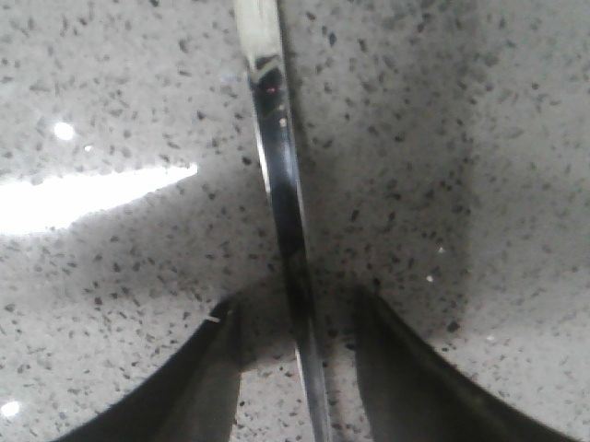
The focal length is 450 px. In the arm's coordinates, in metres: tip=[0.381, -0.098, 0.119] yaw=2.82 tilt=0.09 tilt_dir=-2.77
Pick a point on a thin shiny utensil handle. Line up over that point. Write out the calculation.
Thin shiny utensil handle: pixel (256, 16)
Spot straight below the gripper: (301, 317)
Error right in the picture: about -0.009 m
Error up in the picture: about 0.076 m
Picture right, in the arm's axes = (cos(yaw), sin(yaw)) = (cos(2.82), sin(2.82)) = (-0.949, 0.316)
Picture up, in the arm's axes = (-sin(yaw), cos(yaw)) = (-0.316, -0.949)
Move = error right * picture right + error up * picture up = -0.009 * (-0.949, 0.316) + 0.076 * (-0.316, -0.949) = (-0.015, -0.075) m
Goal = tip + move = (0.381, -0.098) + (-0.015, -0.075) = (0.366, -0.173) m
Distance to move = sqrt((-0.015)^2 + (-0.075)^2) = 0.076 m
Lined up already (within 0.02 m)? 0.076 >= 0.02, so no
